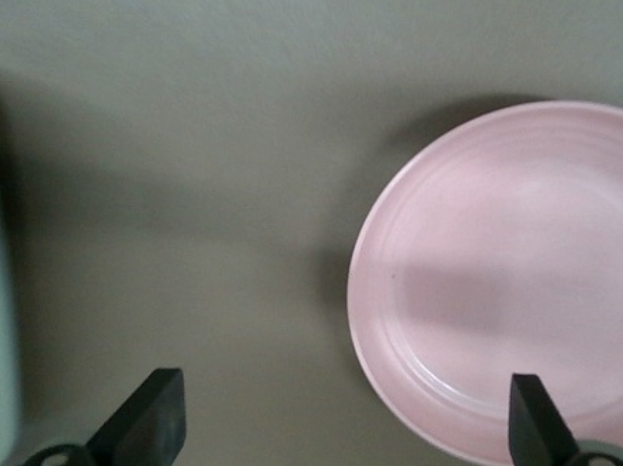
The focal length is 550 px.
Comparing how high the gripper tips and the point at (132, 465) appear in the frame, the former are higher.
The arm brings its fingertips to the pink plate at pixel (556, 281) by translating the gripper 103 millimetres right, 4 millimetres up and 130 millimetres forward.
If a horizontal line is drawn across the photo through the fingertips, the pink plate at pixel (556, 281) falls above it.
